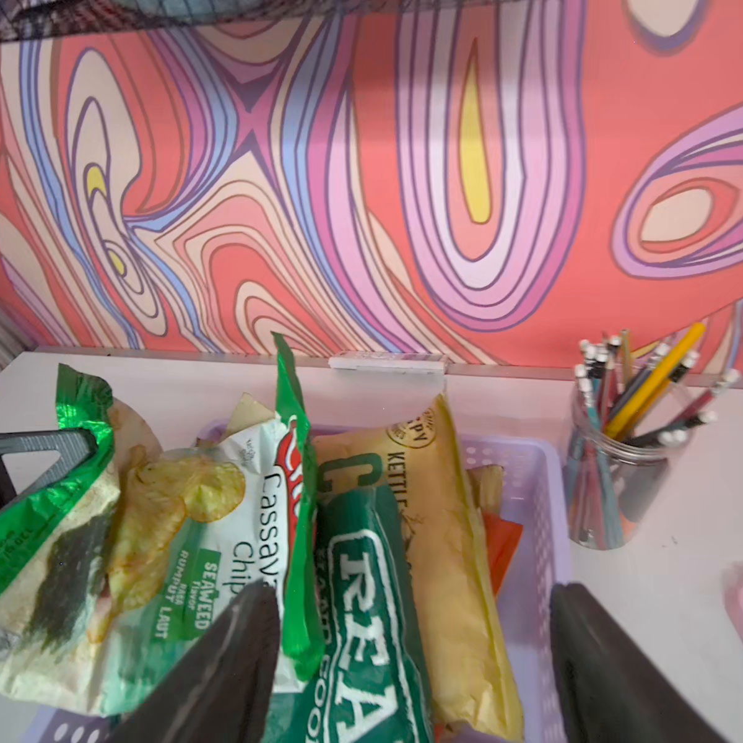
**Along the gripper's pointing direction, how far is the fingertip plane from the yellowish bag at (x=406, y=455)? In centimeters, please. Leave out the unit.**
18.1

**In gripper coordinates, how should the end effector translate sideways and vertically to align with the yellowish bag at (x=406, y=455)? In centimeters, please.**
1.4 left, 9.8 down

